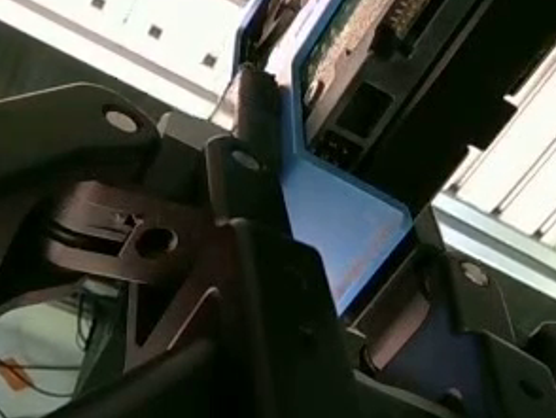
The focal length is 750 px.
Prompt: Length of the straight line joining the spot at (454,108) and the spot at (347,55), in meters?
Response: approximately 0.022 meters

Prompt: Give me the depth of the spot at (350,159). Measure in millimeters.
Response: approximately 135 millimeters

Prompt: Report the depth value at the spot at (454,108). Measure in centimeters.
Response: approximately 12.8 centimeters

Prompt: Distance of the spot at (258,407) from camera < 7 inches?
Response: yep

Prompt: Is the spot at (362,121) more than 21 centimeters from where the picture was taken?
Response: nope

